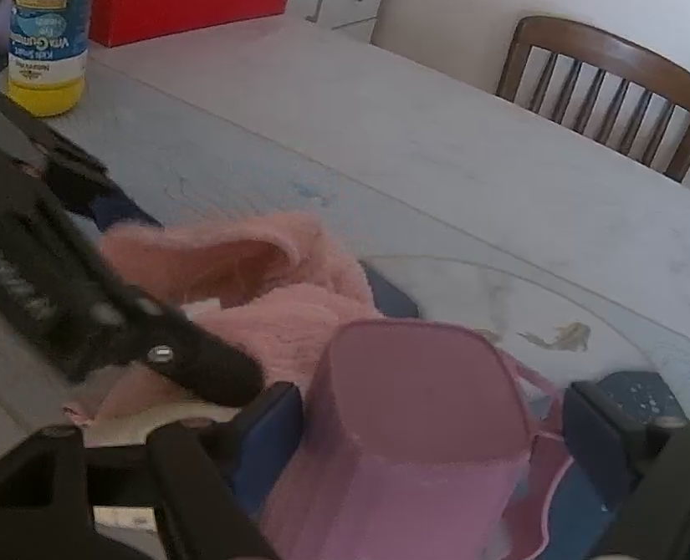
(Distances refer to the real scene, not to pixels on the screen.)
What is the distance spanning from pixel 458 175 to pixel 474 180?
0.01 meters

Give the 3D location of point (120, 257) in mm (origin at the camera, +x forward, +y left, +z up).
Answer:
(204, 78, 7)

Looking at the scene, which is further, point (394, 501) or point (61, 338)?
point (61, 338)

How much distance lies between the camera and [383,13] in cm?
127.1

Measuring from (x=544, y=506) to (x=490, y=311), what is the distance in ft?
0.42

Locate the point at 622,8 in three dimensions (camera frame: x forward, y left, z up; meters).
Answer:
(1.024, -0.519, 0.528)

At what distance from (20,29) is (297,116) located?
0.24m

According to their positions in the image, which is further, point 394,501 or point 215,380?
point 215,380

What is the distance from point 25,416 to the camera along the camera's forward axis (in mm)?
220

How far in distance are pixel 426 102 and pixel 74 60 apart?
33.3 cm

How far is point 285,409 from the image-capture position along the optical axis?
12.0 centimetres

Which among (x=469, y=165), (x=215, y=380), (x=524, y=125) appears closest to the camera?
(x=215, y=380)

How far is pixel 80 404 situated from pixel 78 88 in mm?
288

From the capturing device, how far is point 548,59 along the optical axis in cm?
112.3

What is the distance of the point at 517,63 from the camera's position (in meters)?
1.13

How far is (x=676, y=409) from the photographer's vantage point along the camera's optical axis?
294 millimetres

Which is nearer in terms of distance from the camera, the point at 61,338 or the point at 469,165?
the point at 61,338

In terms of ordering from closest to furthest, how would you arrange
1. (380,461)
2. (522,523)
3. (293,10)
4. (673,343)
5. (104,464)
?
(104,464)
(380,461)
(522,523)
(673,343)
(293,10)

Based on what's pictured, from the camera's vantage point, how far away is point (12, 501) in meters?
0.07

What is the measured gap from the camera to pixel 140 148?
0.40 meters

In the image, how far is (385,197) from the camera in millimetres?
414

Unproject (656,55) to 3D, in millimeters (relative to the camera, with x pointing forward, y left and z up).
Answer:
(1009, -576, 429)

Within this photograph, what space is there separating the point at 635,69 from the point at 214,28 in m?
0.81
